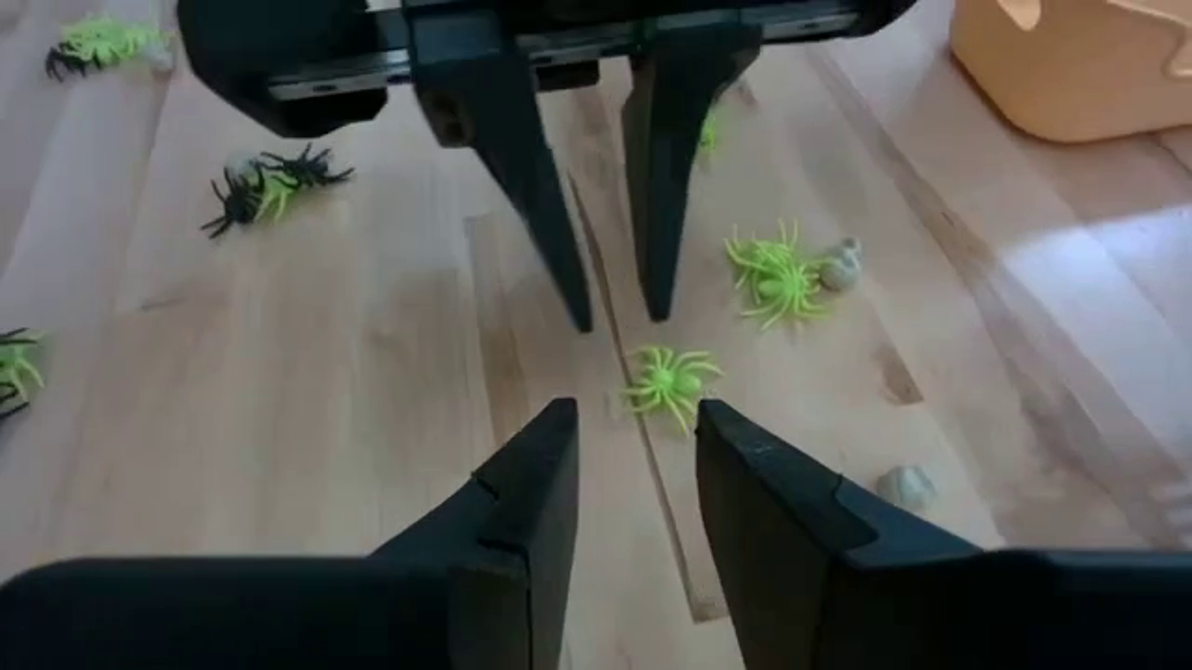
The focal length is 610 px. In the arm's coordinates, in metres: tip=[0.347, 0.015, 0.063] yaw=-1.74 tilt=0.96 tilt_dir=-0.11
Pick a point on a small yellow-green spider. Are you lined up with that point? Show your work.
Small yellow-green spider: at (667, 384)
Spot straight below the gripper: (652, 537)
Gap right in the image ~ 0.006 m
Gap up in the image ~ 0.046 m
Image right, in the arm's axes = (cos(yaw), sin(yaw)) = (cos(-1.74), sin(-1.74)) = (-0.168, -0.986)
Image up, in the arm's axes = (-sin(yaw), cos(yaw)) = (0.986, -0.168)
Move = gap right * image right + gap up * image up = 0.006 * (-0.168, -0.986) + 0.046 * (0.986, -0.168) = (0.044, -0.014) m
New position = tip + move = (0.347, 0.015) + (0.044, -0.014) = (0.391, 0.001) m
Length of the move = sqrt(0.044**2 + (-0.014)**2) = 0.046 m
Lined up (within 0.02 m)? 0.046 >= 0.02, so no
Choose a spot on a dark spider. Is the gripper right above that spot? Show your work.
Dark spider: at (243, 201)
Spot straight below the gripper: (652, 537)
Gap right in the image ~ -0.155 m
Gap up in the image ~ 0.129 m
Image right, in the arm's axes = (cos(yaw), sin(yaw)) = (cos(-1.74), sin(-1.74)) = (-0.168, -0.986)
Image up, in the arm's axes = (-sin(yaw), cos(yaw)) = (0.986, -0.168)
Move = gap right * image right + gap up * image up = -0.155 * (-0.168, -0.986) + 0.129 * (0.986, -0.168) = (0.153, 0.131) m
New position = tip + move = (0.347, 0.015) + (0.153, 0.131) = (0.500, 0.146) m
Length of the move = sqrt(0.153**2 + 0.131**2) = 0.201 m
Lined up (within 0.02 m)? 0.201 >= 0.02, so no
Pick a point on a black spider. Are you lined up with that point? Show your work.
Black spider: at (60, 58)
Spot straight below the gripper: (652, 537)
Gap right in the image ~ -0.280 m
Gap up in the image ~ 0.230 m
Image right, in the arm's axes = (cos(yaw), sin(yaw)) = (cos(-1.74), sin(-1.74)) = (-0.168, -0.986)
Image up, in the arm's axes = (-sin(yaw), cos(yaw)) = (0.986, -0.168)
Move = gap right * image right + gap up * image up = -0.280 * (-0.168, -0.986) + 0.230 * (0.986, -0.168) = (0.274, 0.237) m
New position = tip + move = (0.347, 0.015) + (0.274, 0.237) = (0.621, 0.252) m
Length of the move = sqrt(0.274**2 + 0.237**2) = 0.362 m
Lined up (within 0.02 m)? 0.362 >= 0.02, so no
